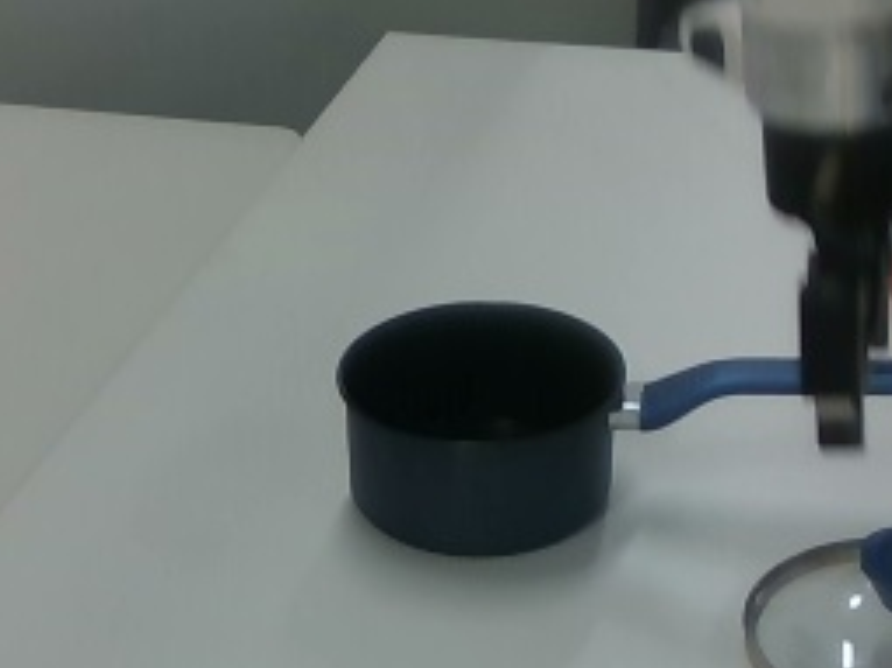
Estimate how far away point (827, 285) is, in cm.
96.7
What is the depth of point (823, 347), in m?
0.978
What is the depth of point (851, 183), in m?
0.961
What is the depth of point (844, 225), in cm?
97.4
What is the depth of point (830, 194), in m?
0.966
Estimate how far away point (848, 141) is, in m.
0.951
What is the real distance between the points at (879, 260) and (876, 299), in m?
0.018
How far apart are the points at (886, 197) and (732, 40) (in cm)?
10.0
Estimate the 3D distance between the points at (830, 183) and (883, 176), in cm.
2.3
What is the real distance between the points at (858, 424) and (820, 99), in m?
0.168
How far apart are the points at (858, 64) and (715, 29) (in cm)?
8.8
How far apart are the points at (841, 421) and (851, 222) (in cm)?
9.8
